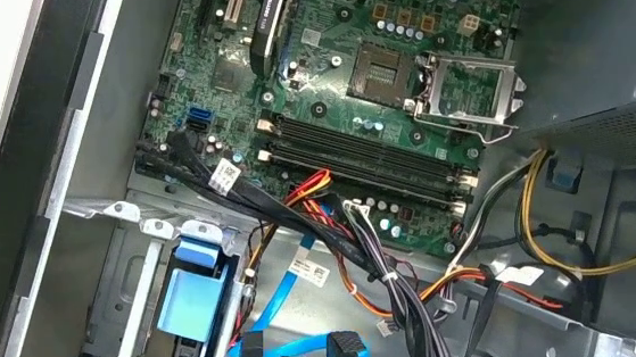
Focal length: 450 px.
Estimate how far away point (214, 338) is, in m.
0.194
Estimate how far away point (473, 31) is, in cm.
32.8
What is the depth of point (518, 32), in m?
0.339
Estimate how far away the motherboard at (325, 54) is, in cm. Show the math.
Real span ≈ 24.7 cm
Endpoints: (178, 10), (510, 110)
Apparent span = √((510 - 178)² + (110 - 10)²) = 347 px
Distance = focal length × real span / apparent span = 450 × 24.7 / 347 = 32.0 cm
